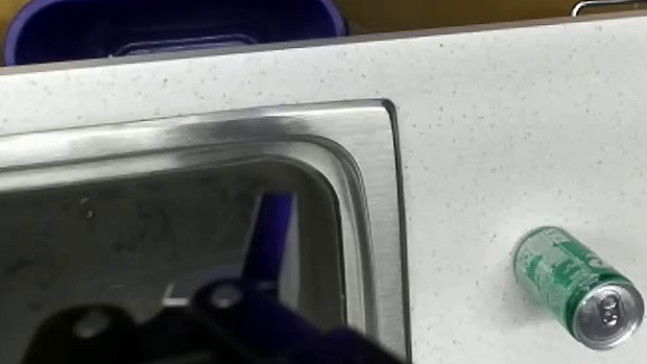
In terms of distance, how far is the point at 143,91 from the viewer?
526 millimetres

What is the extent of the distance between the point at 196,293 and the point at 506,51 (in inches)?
19.21

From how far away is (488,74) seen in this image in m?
0.57

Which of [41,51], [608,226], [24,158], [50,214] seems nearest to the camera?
[24,158]

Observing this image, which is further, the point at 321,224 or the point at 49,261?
the point at 49,261

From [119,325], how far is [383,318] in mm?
515

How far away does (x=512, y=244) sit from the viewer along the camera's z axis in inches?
24.31

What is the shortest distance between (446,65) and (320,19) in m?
0.37

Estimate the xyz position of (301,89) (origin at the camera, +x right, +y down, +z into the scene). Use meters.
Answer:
(-0.016, -0.067, 0.546)

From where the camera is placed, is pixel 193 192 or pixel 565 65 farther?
pixel 193 192

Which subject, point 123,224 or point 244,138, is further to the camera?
point 123,224

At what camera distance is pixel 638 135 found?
60.8 cm

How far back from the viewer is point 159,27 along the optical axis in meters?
0.98

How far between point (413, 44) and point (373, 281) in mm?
187

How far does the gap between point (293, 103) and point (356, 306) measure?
17.2cm

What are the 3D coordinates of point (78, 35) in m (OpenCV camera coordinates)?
(-0.301, -0.181, 0.943)

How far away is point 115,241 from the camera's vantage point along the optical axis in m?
0.69

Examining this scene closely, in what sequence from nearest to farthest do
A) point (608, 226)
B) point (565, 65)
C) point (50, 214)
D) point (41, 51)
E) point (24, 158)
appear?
point (24, 158), point (565, 65), point (608, 226), point (50, 214), point (41, 51)

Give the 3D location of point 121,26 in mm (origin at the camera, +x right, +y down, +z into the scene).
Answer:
(-254, -197, 963)

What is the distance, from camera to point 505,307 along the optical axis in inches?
24.98

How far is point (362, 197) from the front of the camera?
1.895 ft

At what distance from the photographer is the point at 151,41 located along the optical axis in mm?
987

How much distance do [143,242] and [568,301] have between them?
369 mm
